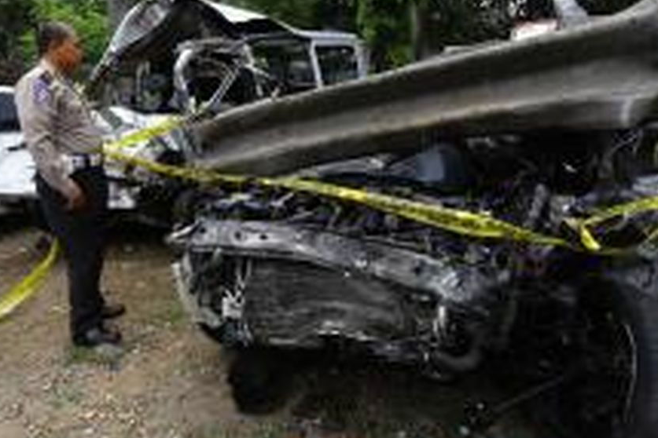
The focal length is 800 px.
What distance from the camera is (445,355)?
3044 mm

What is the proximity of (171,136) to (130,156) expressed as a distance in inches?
13.2

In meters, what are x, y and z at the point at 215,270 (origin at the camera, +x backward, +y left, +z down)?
(-3.63, 0.51, 0.23)

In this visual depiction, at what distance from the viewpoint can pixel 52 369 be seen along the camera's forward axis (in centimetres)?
447

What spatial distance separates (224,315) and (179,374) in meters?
0.87

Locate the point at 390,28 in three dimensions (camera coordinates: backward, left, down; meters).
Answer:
(-11.83, -0.91, -2.82)

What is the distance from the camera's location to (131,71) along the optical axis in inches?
293

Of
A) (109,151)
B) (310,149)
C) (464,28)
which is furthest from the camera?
(464,28)

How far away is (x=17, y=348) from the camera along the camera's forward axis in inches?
189

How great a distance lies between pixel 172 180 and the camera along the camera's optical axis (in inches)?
223

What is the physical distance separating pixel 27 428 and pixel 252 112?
1.85 m

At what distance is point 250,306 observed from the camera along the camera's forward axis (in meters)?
3.44

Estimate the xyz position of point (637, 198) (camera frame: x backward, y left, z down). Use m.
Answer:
(-3.43, -1.33, -0.09)

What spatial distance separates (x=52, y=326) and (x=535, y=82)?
3503mm

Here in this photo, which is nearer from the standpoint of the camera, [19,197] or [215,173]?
[215,173]

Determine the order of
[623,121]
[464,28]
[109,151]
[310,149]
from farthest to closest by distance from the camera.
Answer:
1. [464,28]
2. [109,151]
3. [310,149]
4. [623,121]

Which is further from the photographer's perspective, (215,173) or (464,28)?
(464,28)

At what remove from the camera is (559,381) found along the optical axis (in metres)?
3.25

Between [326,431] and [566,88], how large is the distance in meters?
1.87

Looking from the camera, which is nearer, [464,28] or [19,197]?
[19,197]

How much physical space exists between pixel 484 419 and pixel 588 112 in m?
1.55

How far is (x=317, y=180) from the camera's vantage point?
3.50 metres

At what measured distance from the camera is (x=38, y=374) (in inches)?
174
